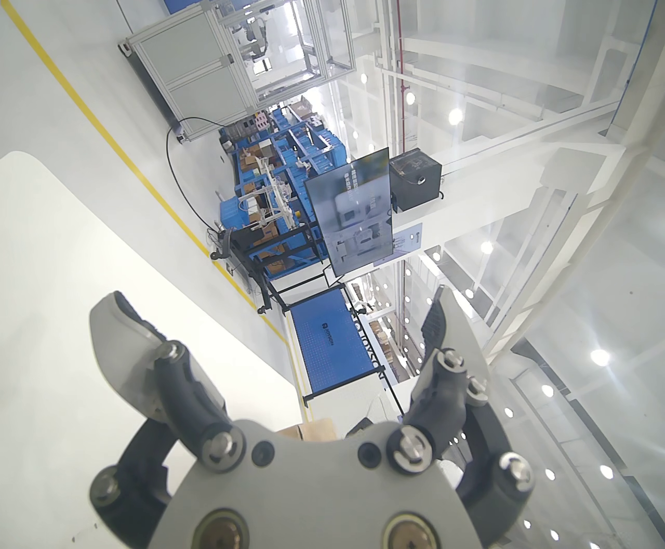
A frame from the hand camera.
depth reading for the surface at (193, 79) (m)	2.33
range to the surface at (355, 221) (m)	2.72
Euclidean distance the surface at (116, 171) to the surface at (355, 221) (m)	2.06
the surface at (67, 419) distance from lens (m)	0.20
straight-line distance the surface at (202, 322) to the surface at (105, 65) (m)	2.44
